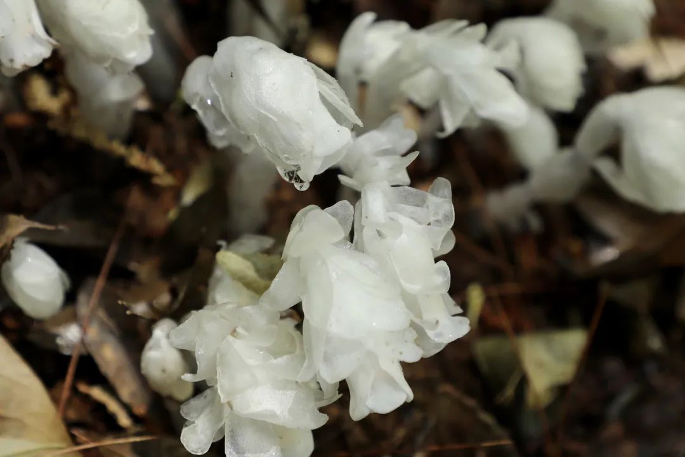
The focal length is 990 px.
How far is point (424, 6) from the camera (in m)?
0.172
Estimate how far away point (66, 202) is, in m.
0.140
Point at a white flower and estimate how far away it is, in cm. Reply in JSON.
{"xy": [344, 312], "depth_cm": 10.4}
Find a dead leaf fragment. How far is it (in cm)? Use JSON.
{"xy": [535, 361], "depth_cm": 15.3}
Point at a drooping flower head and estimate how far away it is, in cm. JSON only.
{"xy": [428, 72], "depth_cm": 13.7}
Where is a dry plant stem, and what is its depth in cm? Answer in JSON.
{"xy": [88, 313], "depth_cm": 12.9}
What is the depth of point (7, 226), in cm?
12.1
